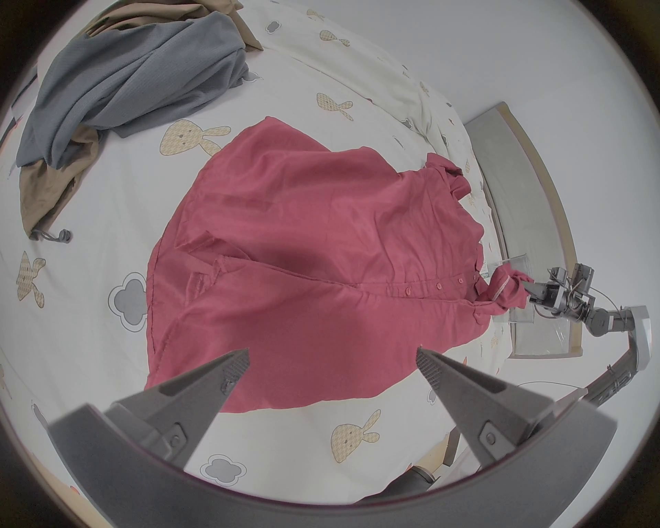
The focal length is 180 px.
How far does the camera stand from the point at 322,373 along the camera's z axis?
139mm

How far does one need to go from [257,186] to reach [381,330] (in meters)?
0.198

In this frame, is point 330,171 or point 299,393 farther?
point 330,171

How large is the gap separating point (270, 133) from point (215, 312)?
0.627ft

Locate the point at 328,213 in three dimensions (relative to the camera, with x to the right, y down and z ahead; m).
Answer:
(-0.001, -0.058, 0.198)

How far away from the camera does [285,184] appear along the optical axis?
0.176 m

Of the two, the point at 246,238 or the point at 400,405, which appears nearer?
the point at 246,238

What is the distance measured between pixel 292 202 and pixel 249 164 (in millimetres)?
60

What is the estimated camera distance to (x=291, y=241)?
16.8cm

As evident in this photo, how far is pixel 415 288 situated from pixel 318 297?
172 millimetres

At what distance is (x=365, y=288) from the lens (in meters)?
0.207

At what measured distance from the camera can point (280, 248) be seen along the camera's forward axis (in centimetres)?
16.1

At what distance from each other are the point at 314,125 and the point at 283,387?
33.3cm

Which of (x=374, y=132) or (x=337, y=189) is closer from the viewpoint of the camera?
(x=337, y=189)

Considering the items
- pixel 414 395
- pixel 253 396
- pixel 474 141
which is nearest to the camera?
pixel 253 396

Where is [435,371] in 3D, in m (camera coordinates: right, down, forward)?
(0.050, 0.050, 0.068)

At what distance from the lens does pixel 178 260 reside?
0.393 feet

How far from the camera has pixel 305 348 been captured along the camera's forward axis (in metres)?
0.142

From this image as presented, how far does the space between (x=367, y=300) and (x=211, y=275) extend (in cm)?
16.1

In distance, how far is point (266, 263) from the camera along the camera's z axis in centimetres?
15.0

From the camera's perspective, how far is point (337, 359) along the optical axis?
15.2 centimetres

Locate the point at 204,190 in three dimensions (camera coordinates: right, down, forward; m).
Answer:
(-0.116, -0.068, 0.136)

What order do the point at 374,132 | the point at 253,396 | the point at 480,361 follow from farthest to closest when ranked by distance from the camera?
the point at 480,361
the point at 374,132
the point at 253,396
